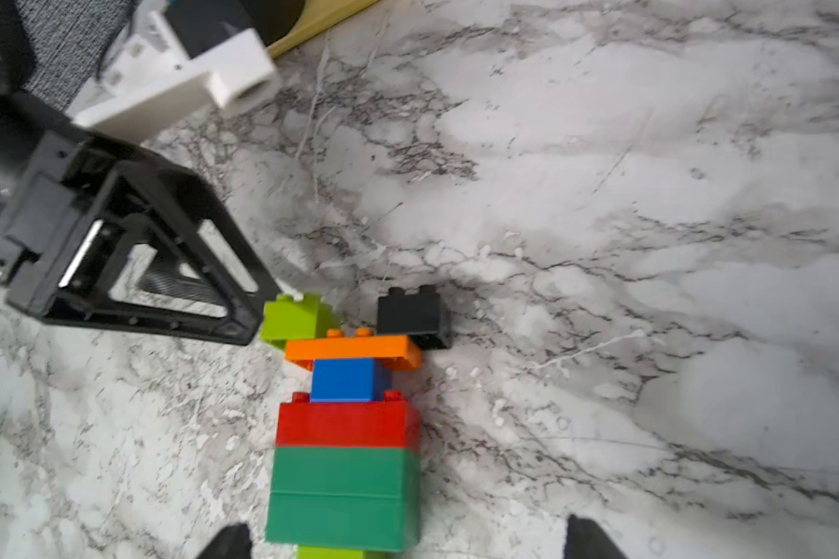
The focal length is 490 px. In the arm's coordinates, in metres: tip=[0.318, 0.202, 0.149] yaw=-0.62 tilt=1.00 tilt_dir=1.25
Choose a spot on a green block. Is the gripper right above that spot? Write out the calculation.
Green block: at (345, 461)
Spot straight below the gripper: (545, 553)
Error right in the image ≈ -0.077 m
Error up in the image ≈ 0.034 m
Image right, in the arm's axes = (cos(yaw), sin(yaw)) = (cos(-0.62), sin(-0.62)) = (0.814, -0.581)
Image up, in the arm's axes = (-sin(yaw), cos(yaw)) = (0.581, 0.814)
Move = error right × image right + error up × image up = -0.077 × (0.814, -0.581) + 0.034 × (0.581, 0.814) = (-0.043, 0.072) m
Goal = tip + move = (0.318, 0.202) + (-0.043, 0.072) = (0.275, 0.274) m
Distance to move = √((-0.043)² + 0.072²) = 0.084 m
Lined up (within 0.02 m)? 0.084 ≥ 0.02, so no
